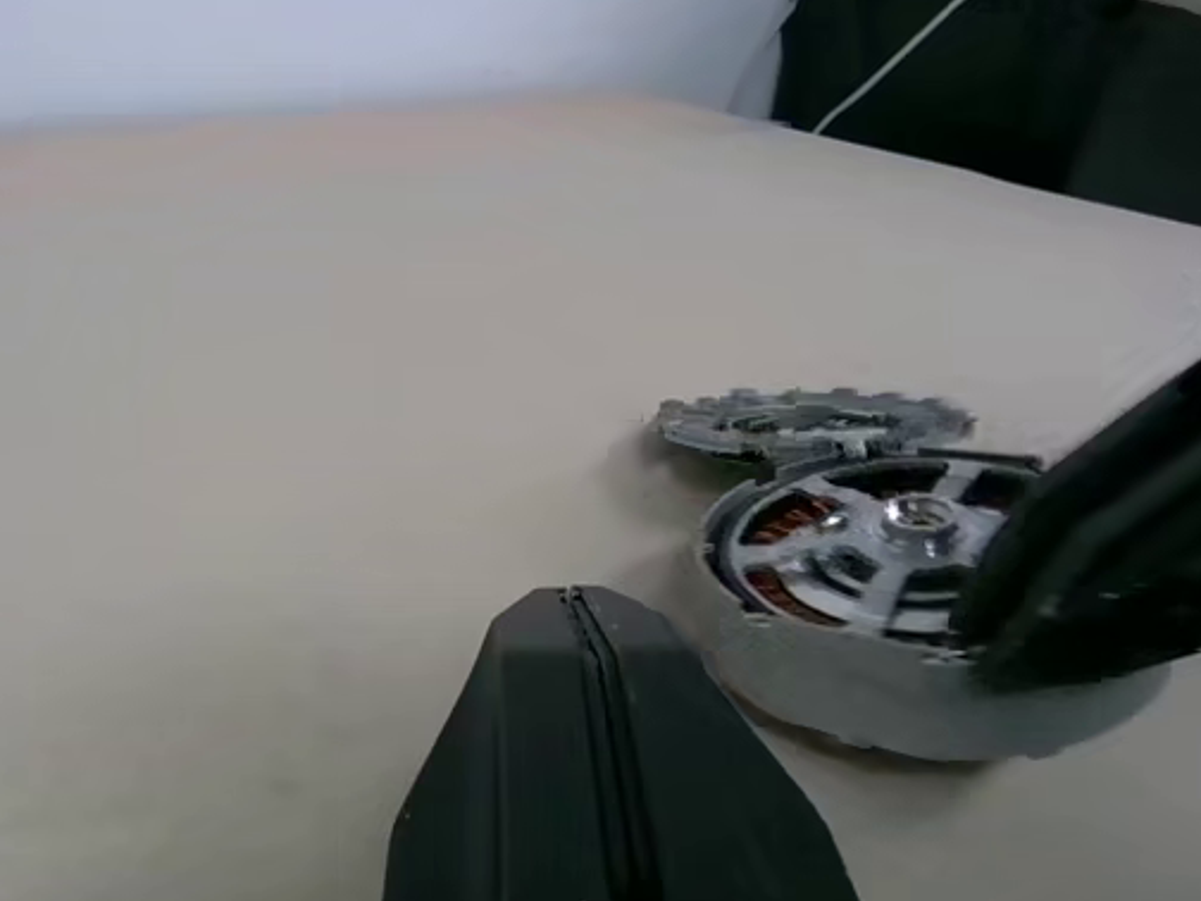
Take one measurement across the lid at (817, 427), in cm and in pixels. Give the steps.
Actual size ≈ 8.7 cm
Endpoints: (656, 427), (971, 427)
Size in the image = 971 − 656 = 315 px
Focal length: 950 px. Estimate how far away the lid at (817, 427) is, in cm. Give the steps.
Distance = focal length × actual size ÷ size in the image = 950 × 8.7 ÷ 315 = 26.2 cm
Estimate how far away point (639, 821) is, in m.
0.06
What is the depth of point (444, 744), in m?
0.07
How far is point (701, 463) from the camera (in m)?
0.28
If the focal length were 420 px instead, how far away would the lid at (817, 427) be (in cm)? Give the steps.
Distance = focal length × actual size ÷ size in the image = 420 × 8.7 ÷ 315 = 11.6 cm
